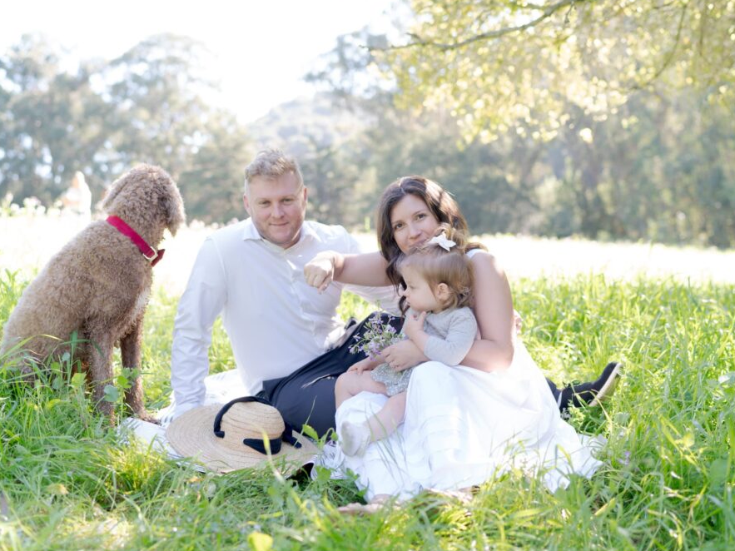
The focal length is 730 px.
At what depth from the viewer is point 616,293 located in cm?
611

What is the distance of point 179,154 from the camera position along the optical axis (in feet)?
131

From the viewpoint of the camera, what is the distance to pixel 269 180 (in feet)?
12.9

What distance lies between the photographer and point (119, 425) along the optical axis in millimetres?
3667

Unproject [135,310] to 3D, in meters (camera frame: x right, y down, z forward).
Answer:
(-1.25, 0.19, 3.93)

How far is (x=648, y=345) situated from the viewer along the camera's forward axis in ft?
15.3

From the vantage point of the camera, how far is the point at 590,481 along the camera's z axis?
3051 mm

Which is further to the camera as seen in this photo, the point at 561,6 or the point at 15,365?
the point at 561,6

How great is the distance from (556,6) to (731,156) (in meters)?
28.3

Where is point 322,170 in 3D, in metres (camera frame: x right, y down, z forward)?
(-2.38, -5.58, 38.48)

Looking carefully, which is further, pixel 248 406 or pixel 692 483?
pixel 248 406

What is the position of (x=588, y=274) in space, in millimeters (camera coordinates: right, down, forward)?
(2360, -13, 7711)

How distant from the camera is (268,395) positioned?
4.18 m

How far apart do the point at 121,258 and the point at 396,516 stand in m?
2.02

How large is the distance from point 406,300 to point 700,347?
193cm

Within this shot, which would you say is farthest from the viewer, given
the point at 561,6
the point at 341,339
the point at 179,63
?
the point at 179,63

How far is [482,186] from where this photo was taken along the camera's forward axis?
37.1 metres

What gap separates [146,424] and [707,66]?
7.26 meters

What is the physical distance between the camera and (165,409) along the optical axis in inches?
174

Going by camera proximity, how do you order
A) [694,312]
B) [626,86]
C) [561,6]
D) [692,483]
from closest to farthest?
[692,483], [694,312], [561,6], [626,86]

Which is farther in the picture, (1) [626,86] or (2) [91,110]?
(2) [91,110]

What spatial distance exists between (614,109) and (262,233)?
8812mm

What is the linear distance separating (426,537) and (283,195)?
211 cm
